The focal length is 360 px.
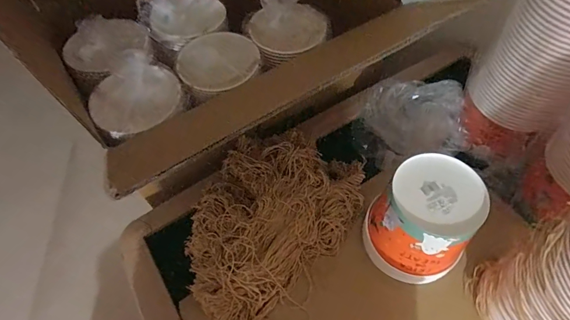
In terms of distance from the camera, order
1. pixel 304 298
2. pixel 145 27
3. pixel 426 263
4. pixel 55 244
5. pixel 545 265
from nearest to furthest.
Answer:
pixel 545 265 → pixel 426 263 → pixel 304 298 → pixel 145 27 → pixel 55 244

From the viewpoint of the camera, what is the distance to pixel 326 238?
61.4 cm

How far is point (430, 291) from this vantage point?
0.578 meters

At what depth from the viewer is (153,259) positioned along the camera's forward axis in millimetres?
629

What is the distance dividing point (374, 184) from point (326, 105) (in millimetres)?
212

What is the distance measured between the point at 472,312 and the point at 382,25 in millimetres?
561

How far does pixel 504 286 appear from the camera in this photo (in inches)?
19.76

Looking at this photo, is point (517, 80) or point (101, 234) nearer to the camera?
point (517, 80)

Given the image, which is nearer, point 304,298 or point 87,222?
point 304,298

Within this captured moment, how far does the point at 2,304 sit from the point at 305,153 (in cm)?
151.3

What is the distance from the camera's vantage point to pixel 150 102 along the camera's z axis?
2.120ft

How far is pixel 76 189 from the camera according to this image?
1.565 metres

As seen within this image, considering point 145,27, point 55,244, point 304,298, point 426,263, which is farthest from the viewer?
point 55,244

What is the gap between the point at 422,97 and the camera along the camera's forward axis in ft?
2.288

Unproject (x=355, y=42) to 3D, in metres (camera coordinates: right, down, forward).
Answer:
(0.150, -0.251, 0.757)

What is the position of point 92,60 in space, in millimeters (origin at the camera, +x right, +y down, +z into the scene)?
(-393, -205, 729)

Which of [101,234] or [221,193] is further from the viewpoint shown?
[101,234]

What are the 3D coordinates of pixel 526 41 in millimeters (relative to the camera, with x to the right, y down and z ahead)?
(345, -170, 509)

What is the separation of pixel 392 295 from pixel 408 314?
1.43 inches

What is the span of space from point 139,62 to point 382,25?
0.491m

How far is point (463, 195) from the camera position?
49.8 centimetres

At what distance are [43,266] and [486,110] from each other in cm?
181.4

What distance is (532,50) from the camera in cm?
50.7
